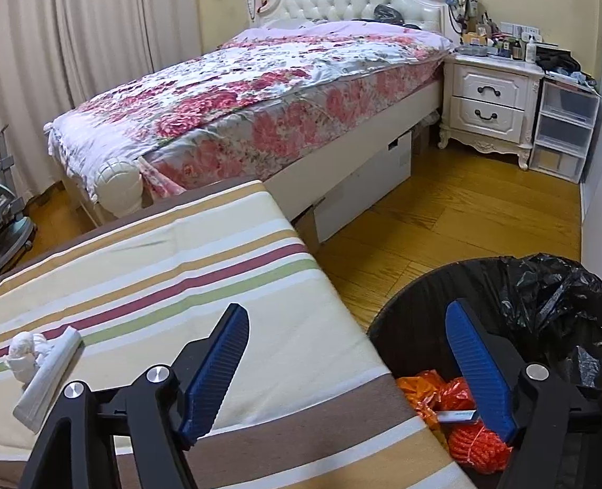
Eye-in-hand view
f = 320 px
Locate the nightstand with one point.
(490, 103)

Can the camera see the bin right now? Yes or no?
yes

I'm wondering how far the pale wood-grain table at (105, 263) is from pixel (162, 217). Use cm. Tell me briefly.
This image doesn't seem to have a pale wood-grain table in it.

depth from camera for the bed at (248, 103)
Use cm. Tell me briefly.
Roughly 69.5 cm from the viewpoint.

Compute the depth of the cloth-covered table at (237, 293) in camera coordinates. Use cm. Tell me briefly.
22.3 cm, roughly.

